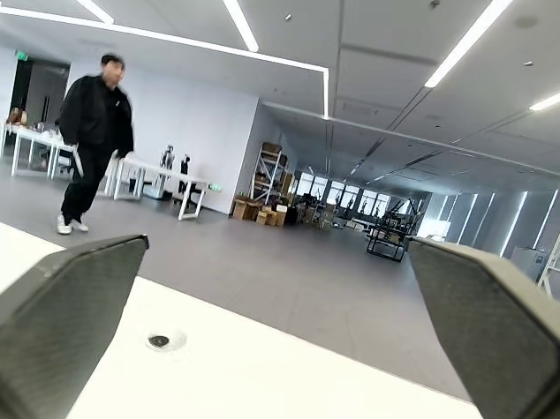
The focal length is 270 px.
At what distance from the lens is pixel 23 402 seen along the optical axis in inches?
1.72

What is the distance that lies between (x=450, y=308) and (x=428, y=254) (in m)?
0.016

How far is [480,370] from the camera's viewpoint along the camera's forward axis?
0.059 m

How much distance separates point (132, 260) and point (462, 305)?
0.095 m

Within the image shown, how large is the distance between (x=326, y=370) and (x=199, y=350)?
198 millimetres

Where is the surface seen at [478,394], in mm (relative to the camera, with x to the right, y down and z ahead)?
(47, 44, 60)

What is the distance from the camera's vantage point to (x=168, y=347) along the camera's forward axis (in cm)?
36.0

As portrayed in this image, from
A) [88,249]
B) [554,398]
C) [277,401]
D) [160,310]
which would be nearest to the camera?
[554,398]

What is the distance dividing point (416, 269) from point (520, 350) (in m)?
0.039

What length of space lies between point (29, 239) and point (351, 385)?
688mm

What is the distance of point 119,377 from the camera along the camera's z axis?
292mm

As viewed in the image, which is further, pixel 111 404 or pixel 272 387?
pixel 272 387

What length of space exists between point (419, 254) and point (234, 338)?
1.334 ft

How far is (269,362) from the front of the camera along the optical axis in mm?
390

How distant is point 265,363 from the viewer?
1.256ft

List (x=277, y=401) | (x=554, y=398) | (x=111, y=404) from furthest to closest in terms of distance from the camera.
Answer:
(x=277, y=401) → (x=111, y=404) → (x=554, y=398)

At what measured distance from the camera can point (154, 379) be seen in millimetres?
302

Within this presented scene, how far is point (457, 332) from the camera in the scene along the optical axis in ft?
0.220

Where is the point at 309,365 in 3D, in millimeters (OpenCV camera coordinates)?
(47, 246, 410)

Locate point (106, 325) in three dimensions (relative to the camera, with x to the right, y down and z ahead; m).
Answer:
(-0.048, 0.032, 0.072)

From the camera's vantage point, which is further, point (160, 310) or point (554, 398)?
point (160, 310)

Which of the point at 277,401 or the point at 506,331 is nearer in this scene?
the point at 506,331

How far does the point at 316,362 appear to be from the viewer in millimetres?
421
